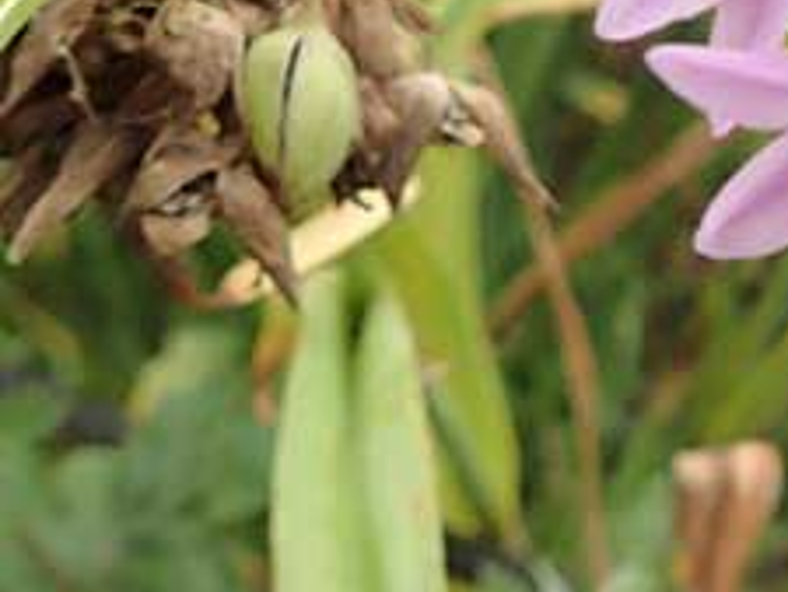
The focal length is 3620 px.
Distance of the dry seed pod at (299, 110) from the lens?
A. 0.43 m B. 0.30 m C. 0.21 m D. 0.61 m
C
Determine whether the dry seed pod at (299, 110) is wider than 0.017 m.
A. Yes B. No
B
